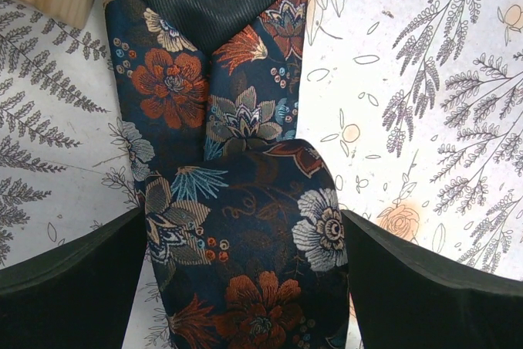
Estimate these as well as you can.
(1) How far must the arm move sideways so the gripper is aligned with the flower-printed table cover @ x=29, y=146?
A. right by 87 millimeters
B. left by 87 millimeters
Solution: B
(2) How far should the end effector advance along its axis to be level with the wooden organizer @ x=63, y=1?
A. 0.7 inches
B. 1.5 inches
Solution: A
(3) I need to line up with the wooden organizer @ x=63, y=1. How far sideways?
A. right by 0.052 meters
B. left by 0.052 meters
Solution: B
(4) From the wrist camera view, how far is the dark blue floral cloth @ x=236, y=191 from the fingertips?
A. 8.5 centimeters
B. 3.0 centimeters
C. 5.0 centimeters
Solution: C
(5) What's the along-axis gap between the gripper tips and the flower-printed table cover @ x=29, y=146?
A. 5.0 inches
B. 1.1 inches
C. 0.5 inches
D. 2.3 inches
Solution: C
